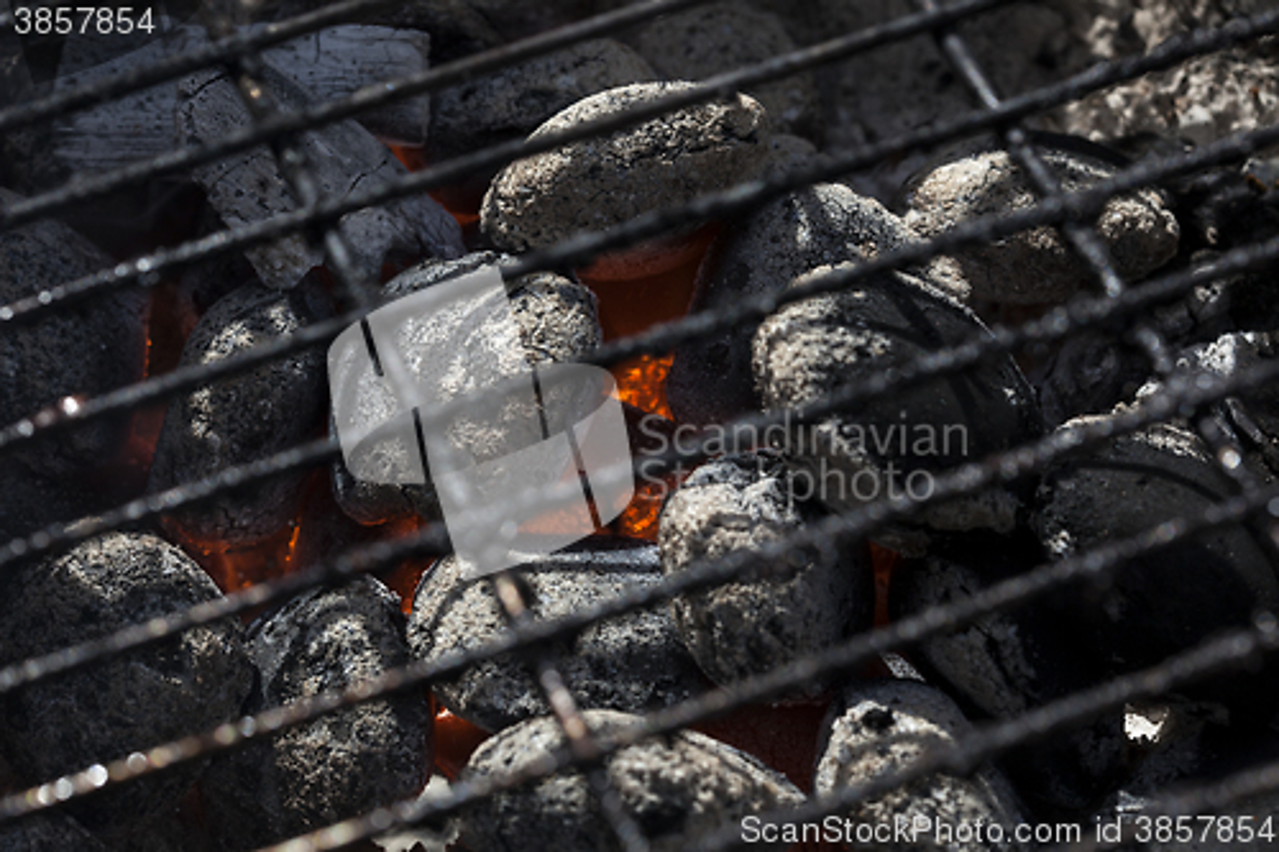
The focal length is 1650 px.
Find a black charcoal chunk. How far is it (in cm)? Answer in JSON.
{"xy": [581, 661], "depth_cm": 32.2}
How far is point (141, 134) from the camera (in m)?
0.39
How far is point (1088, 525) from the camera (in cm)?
30.6
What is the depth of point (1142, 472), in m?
0.31
